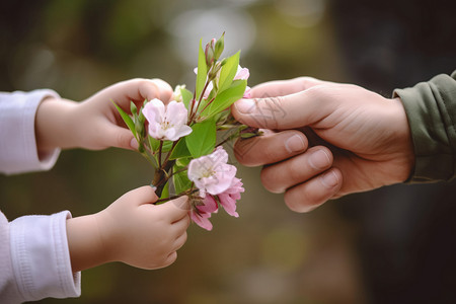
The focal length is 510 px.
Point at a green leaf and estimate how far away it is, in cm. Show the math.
Location: (201, 71)
Opposite edges: (198, 98), (201, 41)
Size in pixels = √((201 − 198)² + (98 − 41)²) = 57 px
Physical size ≈ 5.1 cm
Depth = focal length × physical size ÷ size in pixels = 510 × 5.1 ÷ 57 = 45.6 cm
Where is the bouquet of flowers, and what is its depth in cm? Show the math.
Location: (196, 136)
Opposite edges: (192, 219), (214, 39)
Size in pixels = √((214 − 192)² + (219 − 39)²) = 181 px
Physical size ≈ 16.0 cm
Depth = focal length × physical size ÷ size in pixels = 510 × 16.0 ÷ 181 = 45.1 cm
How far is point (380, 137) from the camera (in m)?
0.518
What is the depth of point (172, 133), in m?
0.423
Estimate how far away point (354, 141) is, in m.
0.521
